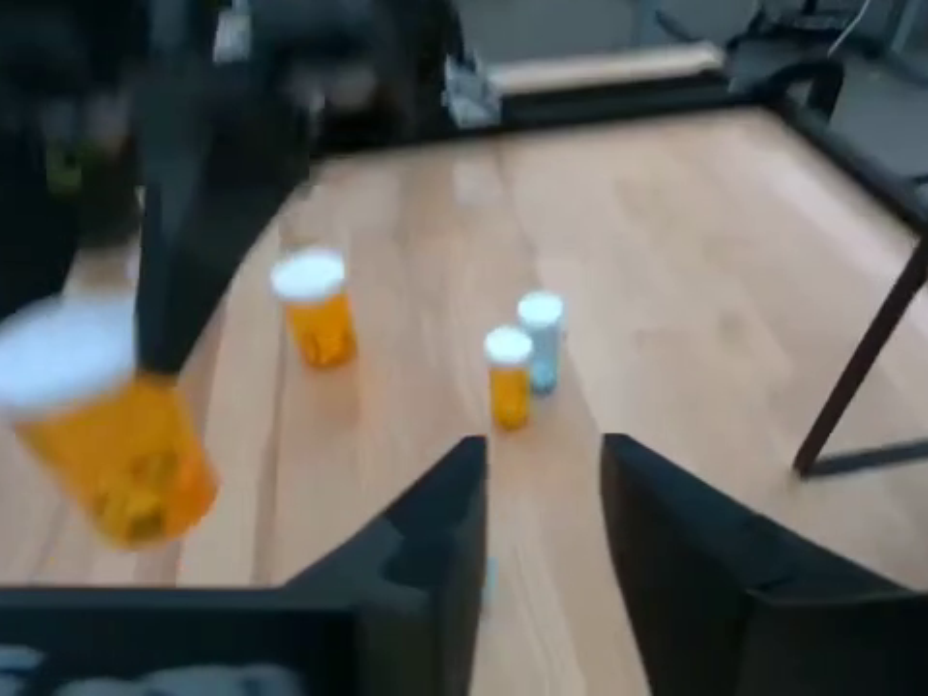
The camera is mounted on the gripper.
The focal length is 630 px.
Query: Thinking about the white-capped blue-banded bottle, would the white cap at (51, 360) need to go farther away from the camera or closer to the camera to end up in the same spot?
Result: farther
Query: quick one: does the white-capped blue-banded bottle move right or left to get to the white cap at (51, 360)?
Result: left
